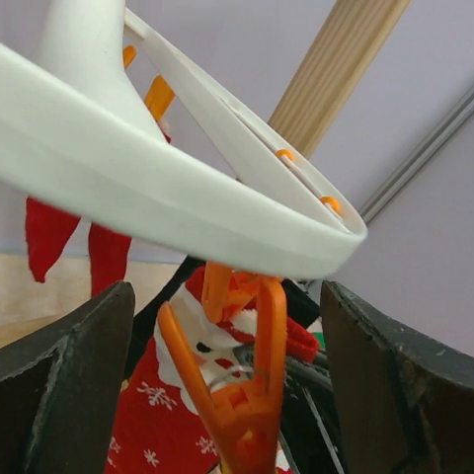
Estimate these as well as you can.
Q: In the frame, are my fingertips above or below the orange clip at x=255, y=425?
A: above
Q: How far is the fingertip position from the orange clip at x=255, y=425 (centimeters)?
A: roughly 4.4 centimeters
